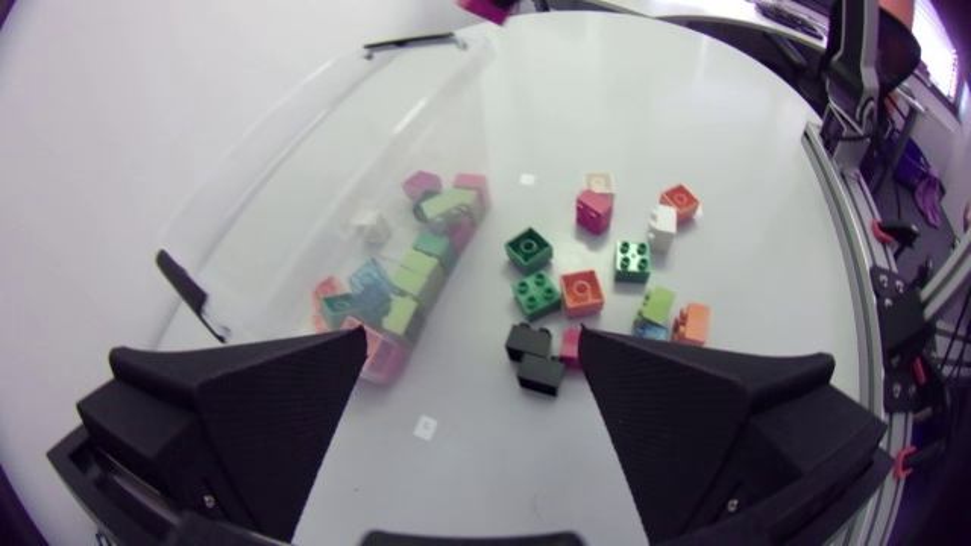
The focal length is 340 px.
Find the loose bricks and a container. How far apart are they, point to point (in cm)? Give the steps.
Loose bricks: pixel (584, 288), depth ≈ 27.3 cm
Container: pixel (289, 197), depth ≈ 29.7 cm
Offset across the image ≈ 28.2 cm
Depth offset = 29.7 − 27.3 = 2.4 cm
Distance = √(offset across the image² + depth offset²) = √(28.2² + 2.4²) = 28.3 cm
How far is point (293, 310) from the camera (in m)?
0.134
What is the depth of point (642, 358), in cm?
7.2
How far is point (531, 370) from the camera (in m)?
0.228
